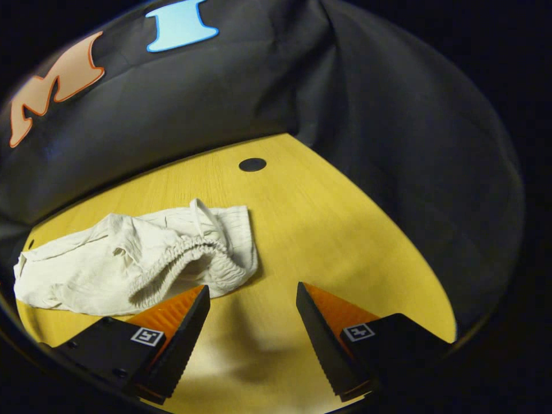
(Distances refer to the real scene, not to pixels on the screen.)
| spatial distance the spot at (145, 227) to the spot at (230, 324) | 17.9 centimeters |
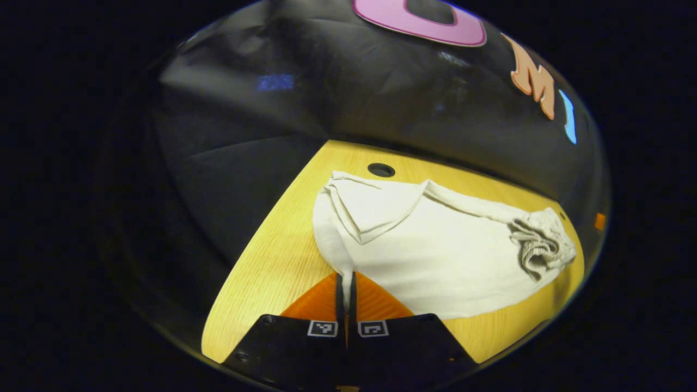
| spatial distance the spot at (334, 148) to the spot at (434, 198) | 28.8 centimeters |
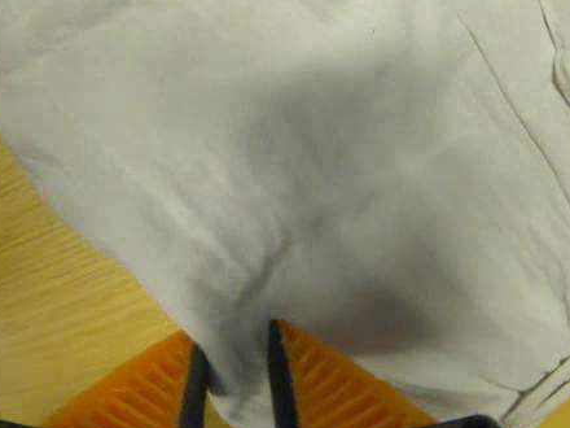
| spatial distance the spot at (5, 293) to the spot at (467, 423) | 16.7 centimeters |
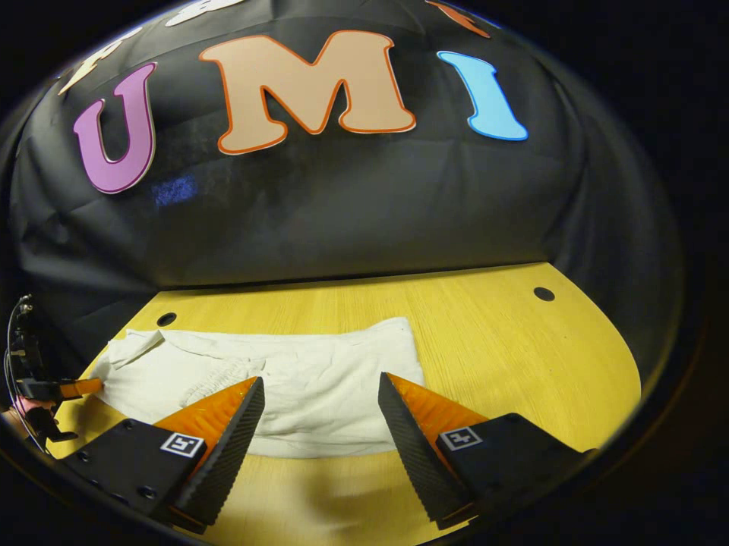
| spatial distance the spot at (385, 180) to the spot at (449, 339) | 32.8 centimeters |
